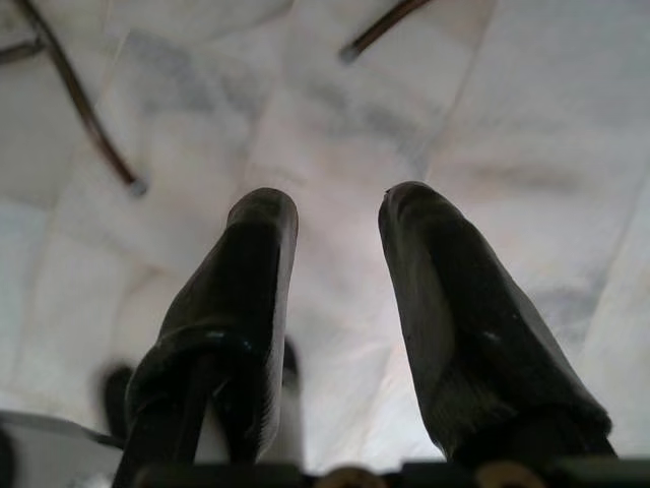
Query: What is the depth value of the point at (91, 300)?
(A) 0.34 meters
(B) 0.67 meters
Result: B
Query: What is the depth value of the point at (424, 161)?
(A) 3.11 meters
(B) 0.30 meters
(C) 0.66 meters
(D) 1.43 meters
Result: C
Query: What is the depth value of the point at (608, 420)?
(A) 0.05 meters
(B) 0.07 meters
Result: B
Query: What is the depth value of the point at (106, 288)?
(A) 0.67 meters
(B) 0.10 meters
(C) 0.35 meters
(D) 0.18 meters
Result: A
Query: What is the depth value of the point at (336, 394)?
(A) 0.91 meters
(B) 1.78 meters
(C) 0.65 meters
(D) 1.27 meters
Result: C
Query: What is the depth value of the point at (475, 190)?
(A) 0.42 meters
(B) 1.61 meters
(C) 1.03 meters
(D) 0.66 meters
Result: D
Query: Give me the direct distance from the point at (106, 288) to the point at (475, 190).
(A) 0.32 meters
(B) 0.62 meters
Result: B
Query: How far is it from the point at (376, 153) over to the point at (336, 394)?
(A) 0.11 meters
(B) 0.21 meters
(C) 0.39 meters
(D) 0.73 meters
Result: C
